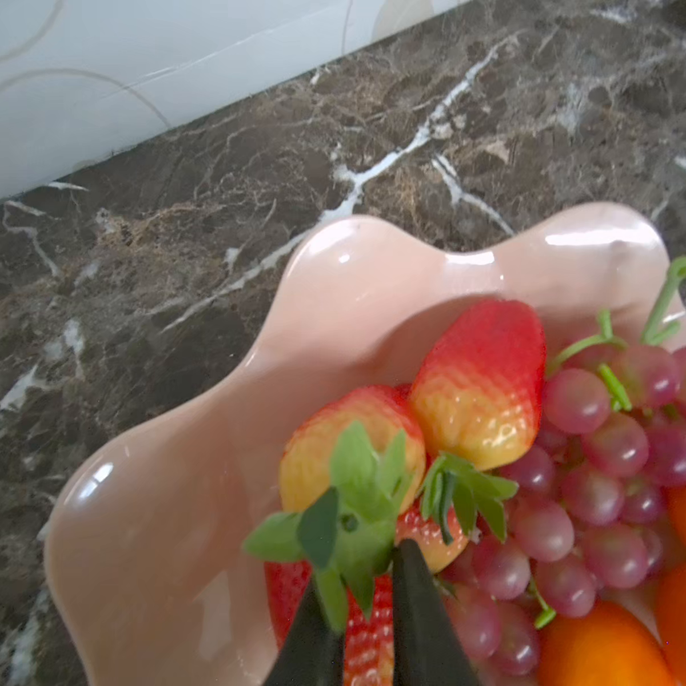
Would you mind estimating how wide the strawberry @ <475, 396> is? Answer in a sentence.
From the image, the width of the strawberry @ <475, 396> is estimated at 3.7 centimeters.
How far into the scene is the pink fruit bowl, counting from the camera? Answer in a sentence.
The pink fruit bowl is at a depth of 10.2 centimeters.
